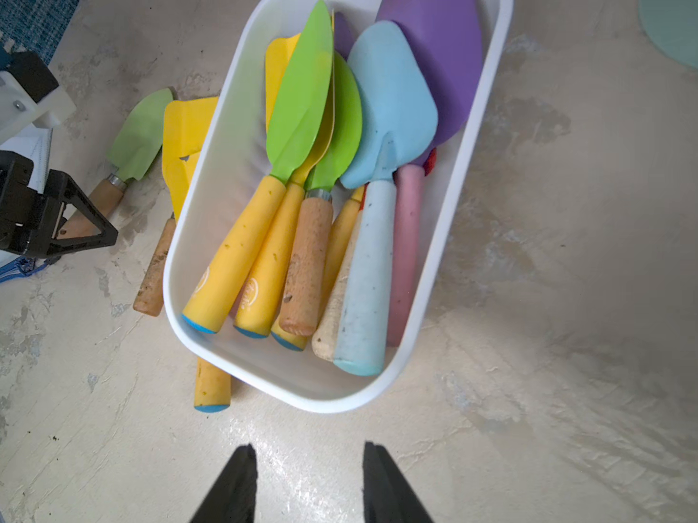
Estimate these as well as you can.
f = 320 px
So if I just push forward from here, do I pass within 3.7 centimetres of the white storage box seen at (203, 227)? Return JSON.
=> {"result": false}
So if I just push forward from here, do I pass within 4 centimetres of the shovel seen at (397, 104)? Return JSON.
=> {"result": false}
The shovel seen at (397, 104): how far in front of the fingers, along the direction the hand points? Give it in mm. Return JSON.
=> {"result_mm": 155}
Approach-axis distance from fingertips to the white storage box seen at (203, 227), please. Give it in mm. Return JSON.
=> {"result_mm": 154}
